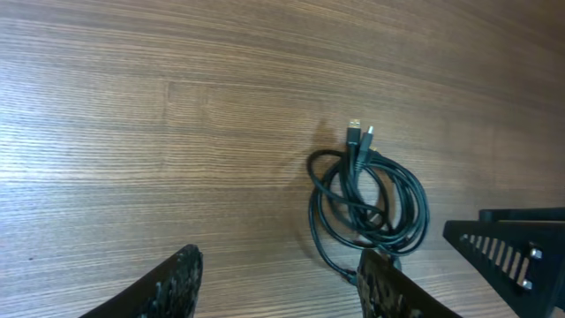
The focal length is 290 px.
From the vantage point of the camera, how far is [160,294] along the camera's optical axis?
2.54 inches

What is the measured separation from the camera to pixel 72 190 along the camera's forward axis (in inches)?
9.59

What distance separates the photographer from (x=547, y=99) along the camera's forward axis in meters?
0.508

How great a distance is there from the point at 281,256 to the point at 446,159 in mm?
276

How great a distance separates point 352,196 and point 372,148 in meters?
0.081

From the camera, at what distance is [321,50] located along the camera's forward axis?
0.343 metres

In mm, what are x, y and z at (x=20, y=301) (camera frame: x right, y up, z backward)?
(-209, -113, -226)

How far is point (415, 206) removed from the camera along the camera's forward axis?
14.03 inches

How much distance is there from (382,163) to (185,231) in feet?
0.760

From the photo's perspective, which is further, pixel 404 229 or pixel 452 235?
pixel 404 229

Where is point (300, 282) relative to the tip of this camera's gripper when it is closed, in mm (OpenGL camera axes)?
(20, -101, -219)

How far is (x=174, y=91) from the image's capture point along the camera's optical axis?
0.917ft

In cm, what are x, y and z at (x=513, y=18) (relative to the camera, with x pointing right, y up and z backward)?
(39.5, 24.3, -48.5)

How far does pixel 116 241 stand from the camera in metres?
0.253

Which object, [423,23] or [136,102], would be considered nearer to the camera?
[136,102]

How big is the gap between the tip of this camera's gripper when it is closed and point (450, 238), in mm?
191

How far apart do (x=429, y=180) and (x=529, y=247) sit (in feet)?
0.714

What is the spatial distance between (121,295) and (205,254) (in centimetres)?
23.2

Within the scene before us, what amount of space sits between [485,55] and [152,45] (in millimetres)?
489

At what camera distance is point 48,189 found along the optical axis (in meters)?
0.237

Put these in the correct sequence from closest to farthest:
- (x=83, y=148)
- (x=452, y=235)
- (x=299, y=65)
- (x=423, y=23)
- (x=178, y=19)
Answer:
(x=452, y=235), (x=83, y=148), (x=178, y=19), (x=299, y=65), (x=423, y=23)

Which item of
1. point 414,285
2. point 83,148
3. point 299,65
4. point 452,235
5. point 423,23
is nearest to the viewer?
point 414,285

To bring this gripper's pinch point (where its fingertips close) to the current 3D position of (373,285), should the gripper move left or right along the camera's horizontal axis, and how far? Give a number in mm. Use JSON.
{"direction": "right", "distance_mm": 27}

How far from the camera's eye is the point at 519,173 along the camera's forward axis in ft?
1.528

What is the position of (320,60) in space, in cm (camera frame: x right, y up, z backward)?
(4.5, 11.9, -34.2)

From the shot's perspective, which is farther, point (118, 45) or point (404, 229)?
point (404, 229)

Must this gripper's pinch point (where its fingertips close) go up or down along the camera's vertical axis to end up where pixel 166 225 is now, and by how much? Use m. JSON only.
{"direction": "down", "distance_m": 0.028}
